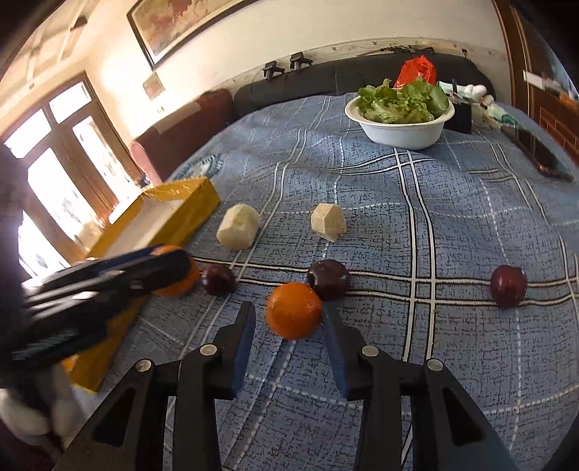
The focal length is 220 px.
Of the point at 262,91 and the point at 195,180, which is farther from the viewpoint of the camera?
the point at 262,91

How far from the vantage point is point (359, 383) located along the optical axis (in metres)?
0.062

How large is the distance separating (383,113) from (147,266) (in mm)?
292

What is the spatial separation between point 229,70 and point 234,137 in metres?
1.563

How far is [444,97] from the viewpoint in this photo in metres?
0.168

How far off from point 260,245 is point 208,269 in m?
0.055

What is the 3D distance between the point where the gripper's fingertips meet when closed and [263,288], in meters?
0.049

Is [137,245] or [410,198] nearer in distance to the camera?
[410,198]

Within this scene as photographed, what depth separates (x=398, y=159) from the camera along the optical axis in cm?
20.4

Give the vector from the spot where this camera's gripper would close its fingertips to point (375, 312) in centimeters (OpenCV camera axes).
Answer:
(5.6, 0.3, 0.1)

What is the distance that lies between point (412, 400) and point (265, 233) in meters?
0.187

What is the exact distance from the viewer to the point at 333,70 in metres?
1.046

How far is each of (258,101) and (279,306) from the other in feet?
5.401

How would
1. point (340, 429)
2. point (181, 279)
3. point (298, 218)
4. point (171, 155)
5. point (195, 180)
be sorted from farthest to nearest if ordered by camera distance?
point (171, 155), point (195, 180), point (298, 218), point (181, 279), point (340, 429)

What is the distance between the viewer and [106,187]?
7.449 ft

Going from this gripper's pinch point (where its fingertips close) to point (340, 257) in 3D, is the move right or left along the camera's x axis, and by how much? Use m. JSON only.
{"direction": "right", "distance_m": 0.041}

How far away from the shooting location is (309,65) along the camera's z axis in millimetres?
1162

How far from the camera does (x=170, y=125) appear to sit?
3.784 ft

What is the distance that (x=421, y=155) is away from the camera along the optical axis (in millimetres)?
190

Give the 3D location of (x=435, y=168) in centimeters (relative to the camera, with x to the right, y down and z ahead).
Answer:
(15.0, -8.1, 17.5)

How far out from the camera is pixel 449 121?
0.228m

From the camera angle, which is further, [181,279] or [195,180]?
[195,180]

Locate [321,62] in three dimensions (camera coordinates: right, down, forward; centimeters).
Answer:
(24.7, -131.9, 113.4)

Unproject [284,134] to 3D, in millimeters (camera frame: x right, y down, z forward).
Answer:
(-2, -221, 385)

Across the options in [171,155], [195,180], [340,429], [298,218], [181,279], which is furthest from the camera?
[171,155]

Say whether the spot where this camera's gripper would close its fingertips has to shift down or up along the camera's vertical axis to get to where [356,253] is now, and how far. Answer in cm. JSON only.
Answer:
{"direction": "up", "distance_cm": 3.4}

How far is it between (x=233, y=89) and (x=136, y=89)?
4.687 ft
